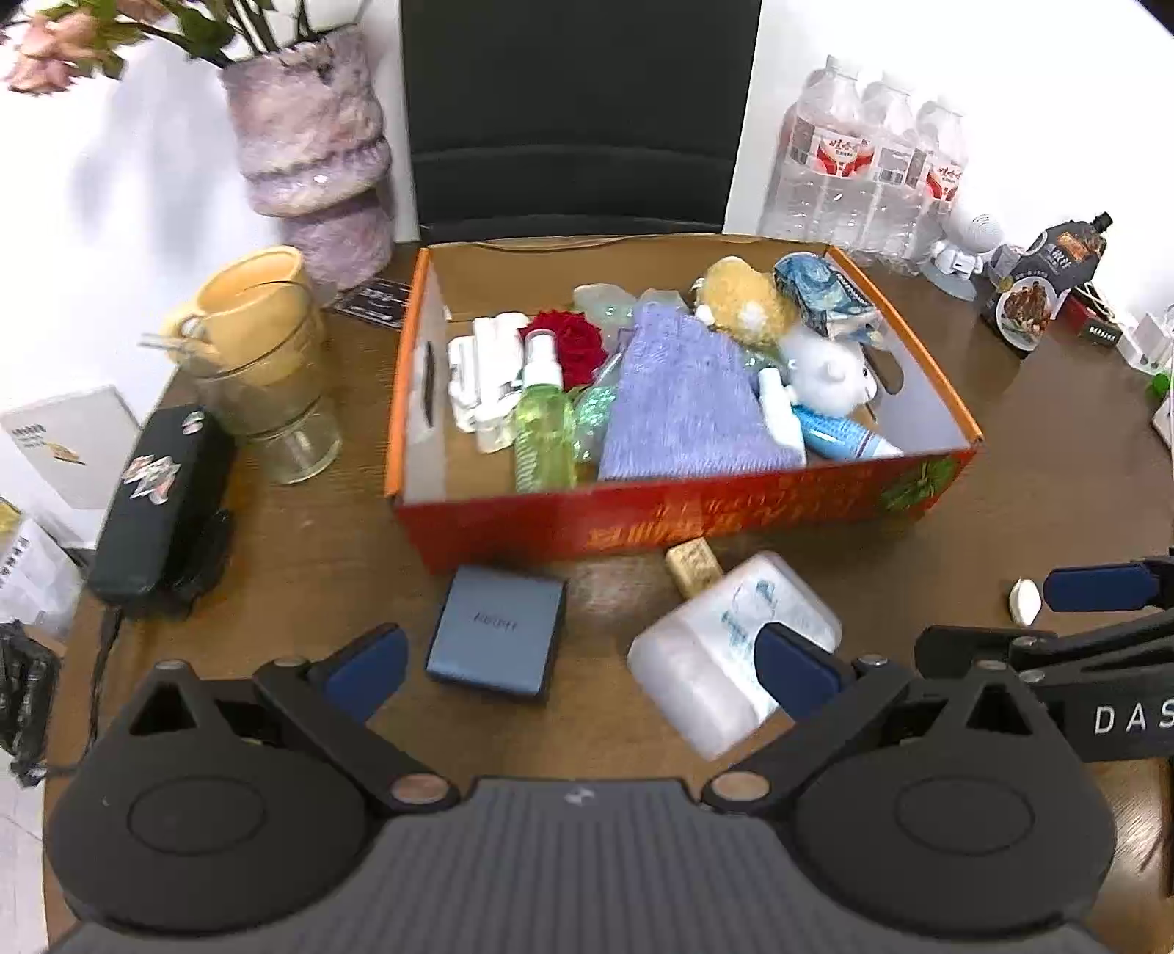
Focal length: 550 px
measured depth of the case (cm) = 23
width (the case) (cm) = 5
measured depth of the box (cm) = 26
